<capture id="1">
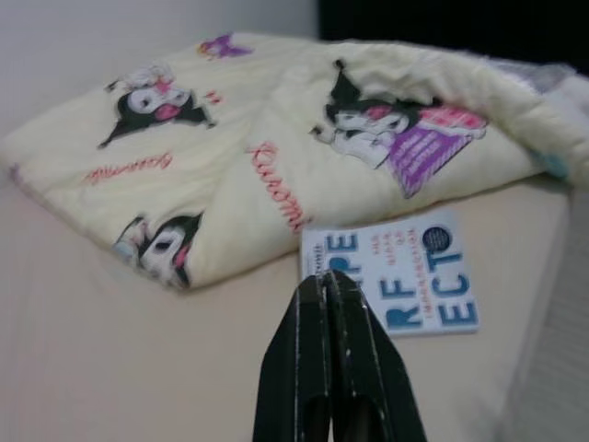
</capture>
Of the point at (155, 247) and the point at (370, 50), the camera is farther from the point at (370, 50).
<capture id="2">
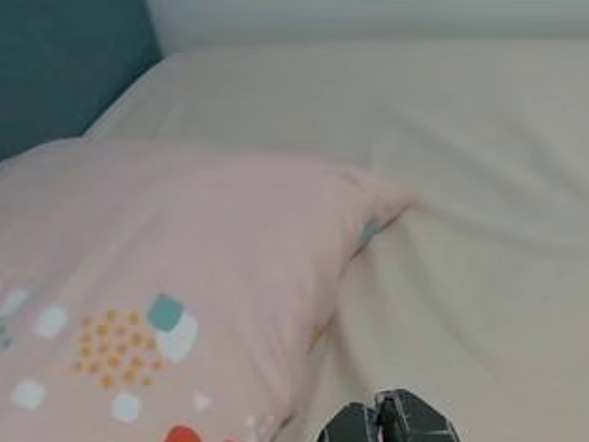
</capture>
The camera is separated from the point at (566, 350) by 542 mm.
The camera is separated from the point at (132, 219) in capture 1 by 539 mm.
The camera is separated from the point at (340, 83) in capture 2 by 888 mm.
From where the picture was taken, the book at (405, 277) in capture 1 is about 465 mm away.
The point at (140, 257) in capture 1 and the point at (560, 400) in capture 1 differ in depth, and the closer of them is the point at (560, 400) in capture 1.
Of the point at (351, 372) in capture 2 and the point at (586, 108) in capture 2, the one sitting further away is the point at (586, 108) in capture 2.
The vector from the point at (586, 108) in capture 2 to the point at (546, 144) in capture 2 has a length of 80 mm.
